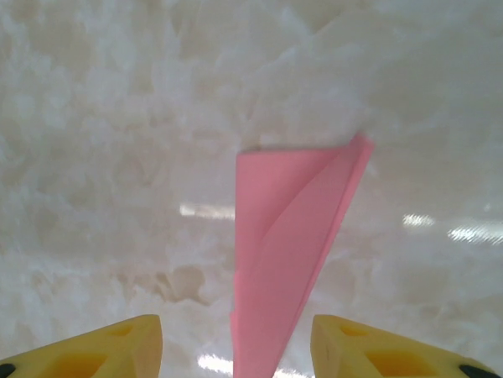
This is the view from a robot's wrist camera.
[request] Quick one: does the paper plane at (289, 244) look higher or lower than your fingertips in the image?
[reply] higher
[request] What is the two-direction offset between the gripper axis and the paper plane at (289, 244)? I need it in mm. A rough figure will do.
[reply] right: 33 mm, down: 37 mm
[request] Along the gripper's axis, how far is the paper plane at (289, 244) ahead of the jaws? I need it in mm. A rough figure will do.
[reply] 102 mm
